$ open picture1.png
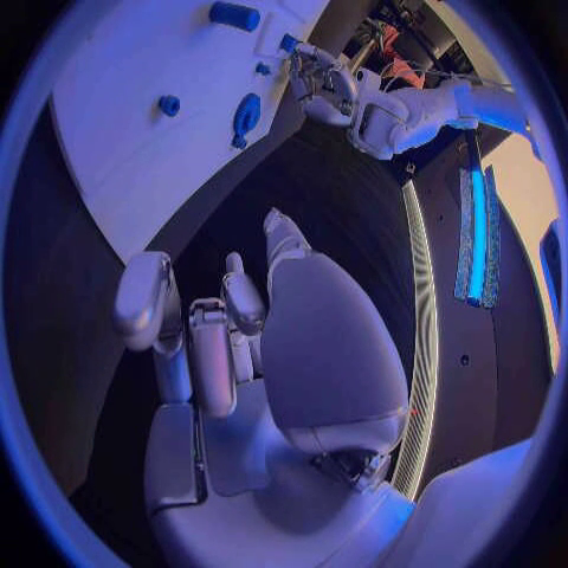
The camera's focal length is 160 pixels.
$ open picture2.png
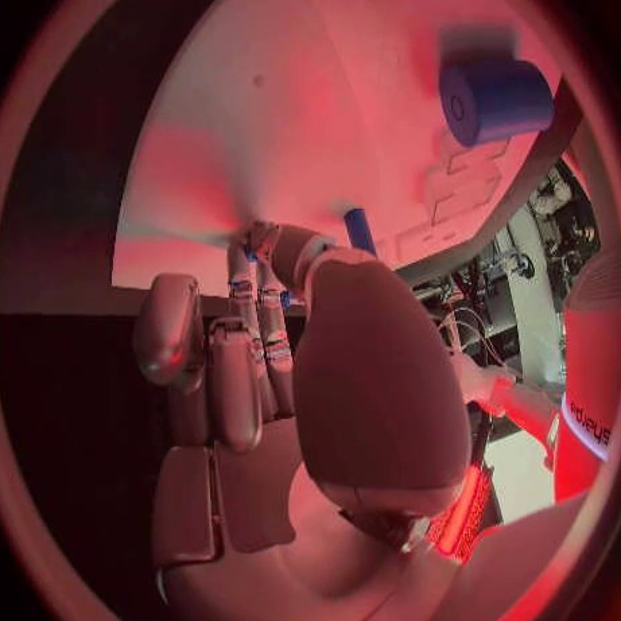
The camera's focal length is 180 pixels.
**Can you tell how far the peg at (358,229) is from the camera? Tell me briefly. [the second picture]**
Its depth is about 0.119m.

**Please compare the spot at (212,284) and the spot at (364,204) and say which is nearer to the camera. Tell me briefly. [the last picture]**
Should be the spot at (364,204).

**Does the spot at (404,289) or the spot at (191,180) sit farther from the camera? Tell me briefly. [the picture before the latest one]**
Probably the spot at (404,289).

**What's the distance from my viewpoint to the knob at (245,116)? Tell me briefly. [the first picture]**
Somewhere near 0.195m.

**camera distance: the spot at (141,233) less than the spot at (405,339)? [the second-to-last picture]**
Yes.

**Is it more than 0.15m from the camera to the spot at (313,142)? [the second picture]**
No.

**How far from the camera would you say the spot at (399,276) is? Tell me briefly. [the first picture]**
It's roughly 1.339m from the lens.

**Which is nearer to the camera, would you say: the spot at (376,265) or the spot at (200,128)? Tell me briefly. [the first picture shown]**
The spot at (200,128) is nearer the lens.

